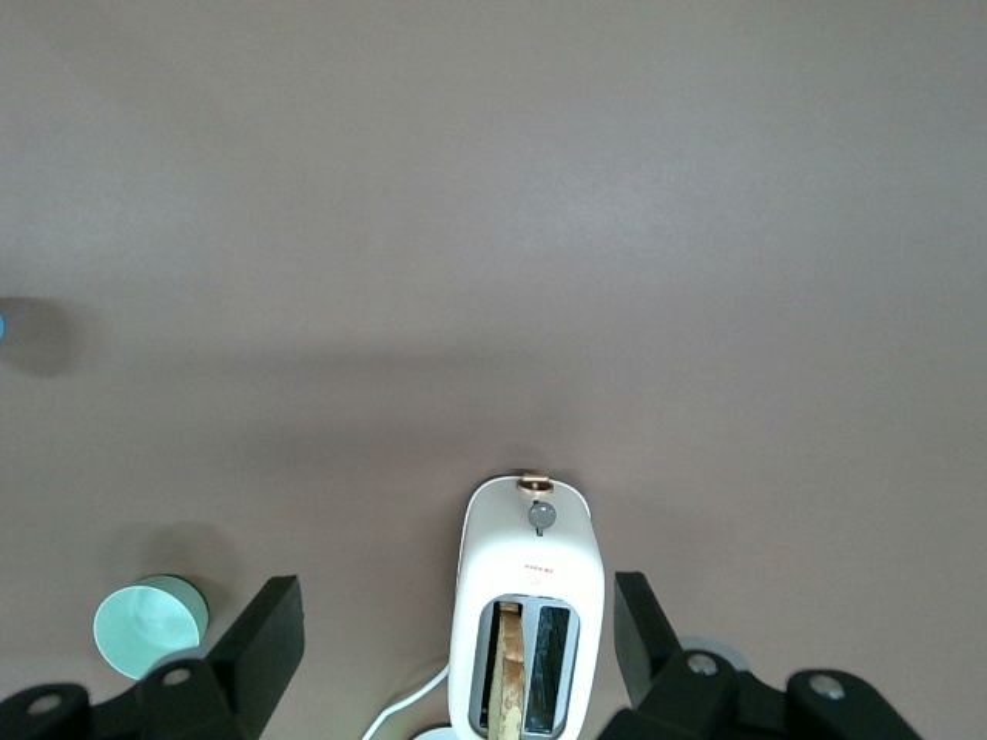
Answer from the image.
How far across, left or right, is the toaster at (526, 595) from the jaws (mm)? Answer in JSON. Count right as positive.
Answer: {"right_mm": 40}
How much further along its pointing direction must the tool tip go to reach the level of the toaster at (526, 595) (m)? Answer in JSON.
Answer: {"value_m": 0.338}
